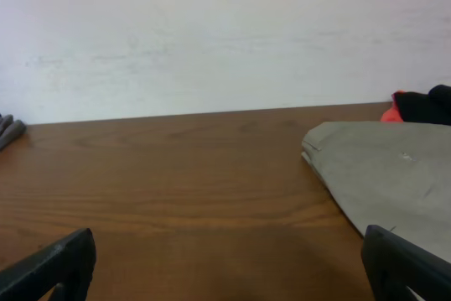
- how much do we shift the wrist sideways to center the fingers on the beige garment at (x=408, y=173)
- About 8.4 inches right, I think.
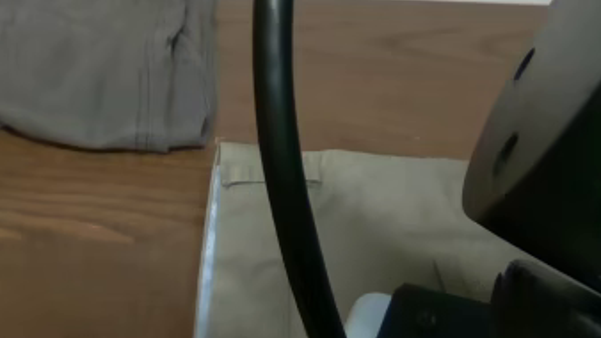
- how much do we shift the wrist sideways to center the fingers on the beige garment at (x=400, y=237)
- About 4.0 inches right, I think.
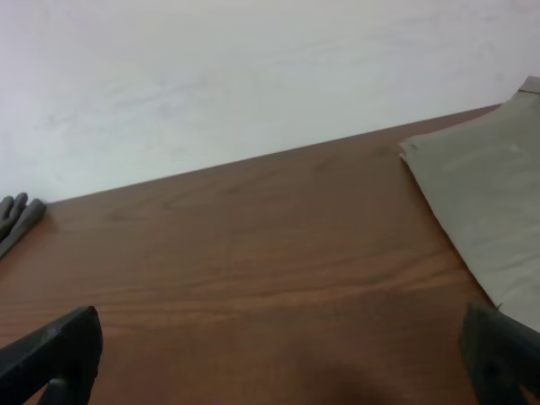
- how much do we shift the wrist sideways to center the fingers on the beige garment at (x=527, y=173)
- About 9.3 inches right, I think.
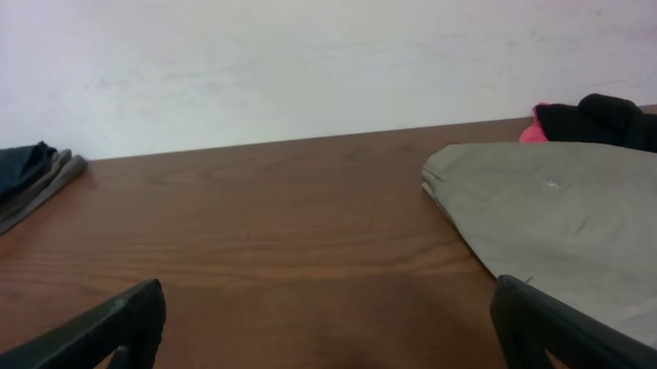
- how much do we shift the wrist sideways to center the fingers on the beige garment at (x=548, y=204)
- About 8.4 inches right, I think.
